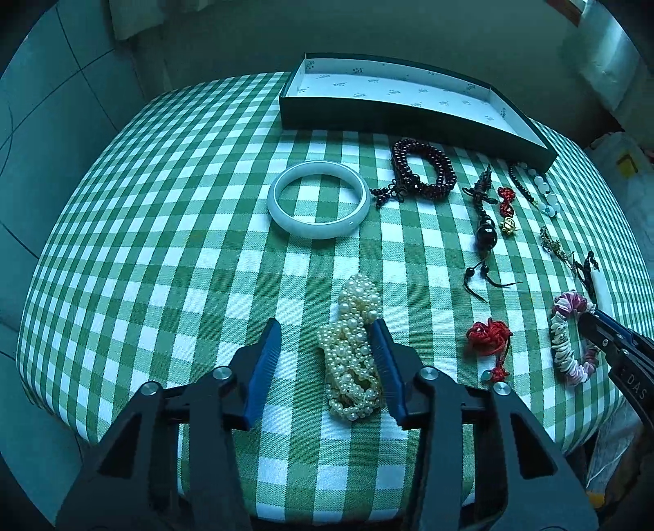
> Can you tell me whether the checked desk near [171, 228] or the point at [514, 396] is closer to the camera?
point at [514, 396]
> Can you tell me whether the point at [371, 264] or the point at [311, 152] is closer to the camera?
point at [371, 264]
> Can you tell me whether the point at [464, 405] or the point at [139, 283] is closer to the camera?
point at [464, 405]
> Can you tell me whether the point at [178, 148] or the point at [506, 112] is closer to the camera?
point at [178, 148]
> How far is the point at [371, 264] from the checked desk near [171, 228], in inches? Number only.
5.6
